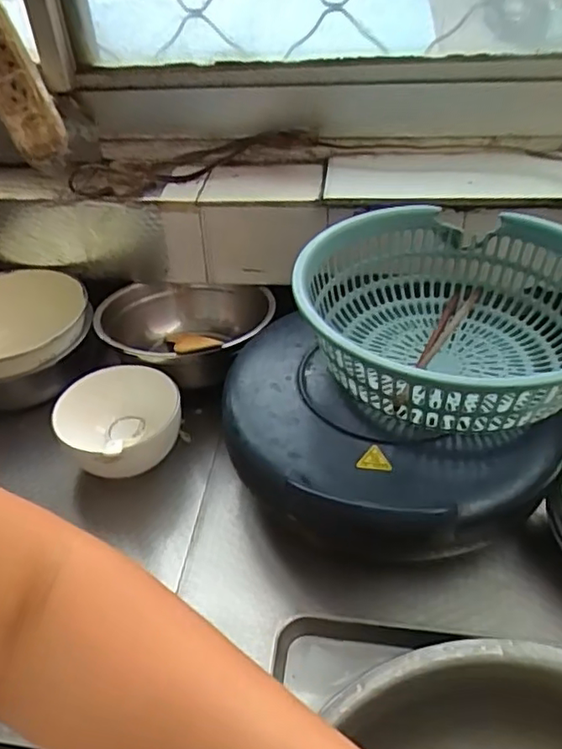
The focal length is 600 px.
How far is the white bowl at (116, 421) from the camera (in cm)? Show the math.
Edges: (50, 420), (181, 420)
Actual size ~ 13.9 cm
Apparent size = 181 - 50 = 131 px
Distance = focal length * actual size / apparent size = 600 * 13.9 / 131 = 63.7 cm
